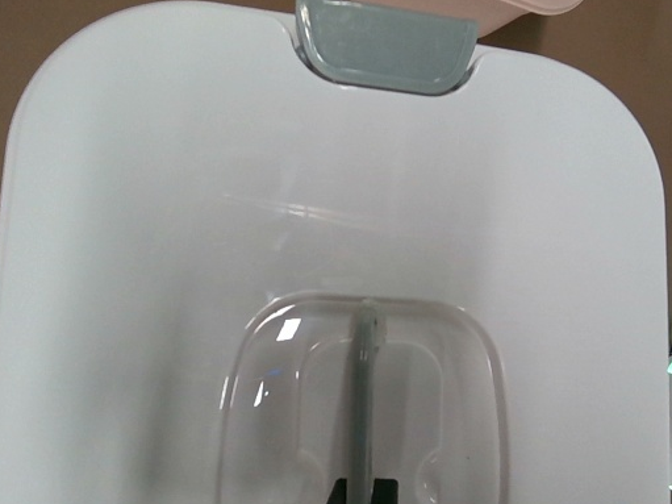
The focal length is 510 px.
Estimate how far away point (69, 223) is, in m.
0.153
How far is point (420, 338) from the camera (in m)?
0.194
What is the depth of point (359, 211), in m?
0.185
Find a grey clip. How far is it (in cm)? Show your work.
Pixel: (359, 45)
Opposite edges: (297, 32), (468, 63)
Span in the image = sqrt((468 - 297)**2 + (63 - 32)**2) = 174 px
Physical span ~ 5.9 cm
Depth = focal length * physical span / span in the image = 510 * 5.9 / 174 = 17.3 cm
